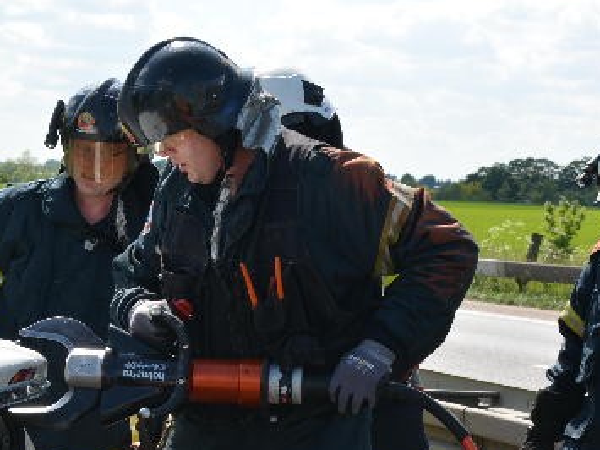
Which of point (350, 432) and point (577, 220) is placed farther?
point (577, 220)

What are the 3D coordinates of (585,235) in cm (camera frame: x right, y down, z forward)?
(765, 30, 4416)

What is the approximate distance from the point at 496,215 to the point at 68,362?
5898 cm

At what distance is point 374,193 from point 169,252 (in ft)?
1.77

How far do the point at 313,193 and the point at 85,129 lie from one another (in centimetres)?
155

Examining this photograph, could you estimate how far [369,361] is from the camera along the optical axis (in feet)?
12.0

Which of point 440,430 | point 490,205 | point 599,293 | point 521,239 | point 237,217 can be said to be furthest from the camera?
point 490,205

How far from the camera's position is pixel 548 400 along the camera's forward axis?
5.18 meters

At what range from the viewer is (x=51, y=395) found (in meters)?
4.54

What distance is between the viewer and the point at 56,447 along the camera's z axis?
5077 mm

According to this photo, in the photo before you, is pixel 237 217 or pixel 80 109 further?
pixel 80 109

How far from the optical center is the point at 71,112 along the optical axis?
5.22 m

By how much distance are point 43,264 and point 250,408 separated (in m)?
1.59

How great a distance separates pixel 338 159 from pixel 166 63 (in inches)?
18.3

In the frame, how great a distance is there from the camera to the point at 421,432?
15.5 feet

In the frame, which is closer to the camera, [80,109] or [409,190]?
[409,190]

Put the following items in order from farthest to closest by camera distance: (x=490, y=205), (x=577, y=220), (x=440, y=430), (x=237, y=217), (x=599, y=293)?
1. (x=490, y=205)
2. (x=577, y=220)
3. (x=440, y=430)
4. (x=599, y=293)
5. (x=237, y=217)

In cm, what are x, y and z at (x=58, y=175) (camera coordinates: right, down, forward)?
(-81, -17, 543)

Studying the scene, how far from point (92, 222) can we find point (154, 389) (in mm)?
1568

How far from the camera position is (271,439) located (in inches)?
151

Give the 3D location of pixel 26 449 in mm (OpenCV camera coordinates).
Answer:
(-625, 511, 3692)

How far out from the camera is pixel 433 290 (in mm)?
3812

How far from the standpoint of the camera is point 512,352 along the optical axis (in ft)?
61.3
